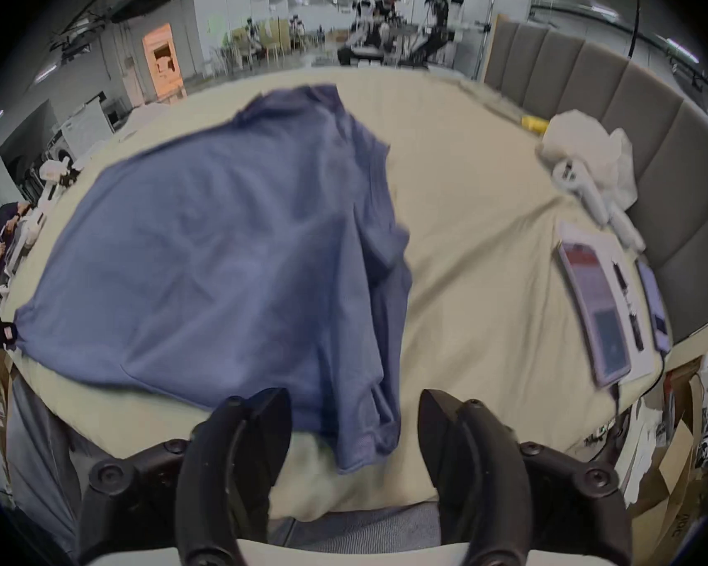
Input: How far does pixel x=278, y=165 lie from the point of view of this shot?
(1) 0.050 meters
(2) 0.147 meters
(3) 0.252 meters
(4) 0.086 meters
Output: (3) 0.252 meters
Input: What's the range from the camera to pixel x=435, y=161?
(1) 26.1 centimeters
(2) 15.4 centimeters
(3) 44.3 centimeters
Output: (1) 26.1 centimeters
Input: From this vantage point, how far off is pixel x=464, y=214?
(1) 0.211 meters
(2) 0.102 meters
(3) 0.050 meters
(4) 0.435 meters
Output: (1) 0.211 meters
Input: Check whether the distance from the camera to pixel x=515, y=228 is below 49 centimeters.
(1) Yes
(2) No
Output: (1) Yes
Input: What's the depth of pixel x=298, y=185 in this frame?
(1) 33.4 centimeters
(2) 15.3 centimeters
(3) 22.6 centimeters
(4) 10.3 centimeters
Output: (3) 22.6 centimeters
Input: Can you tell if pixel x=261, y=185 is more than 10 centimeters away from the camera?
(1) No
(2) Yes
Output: (2) Yes
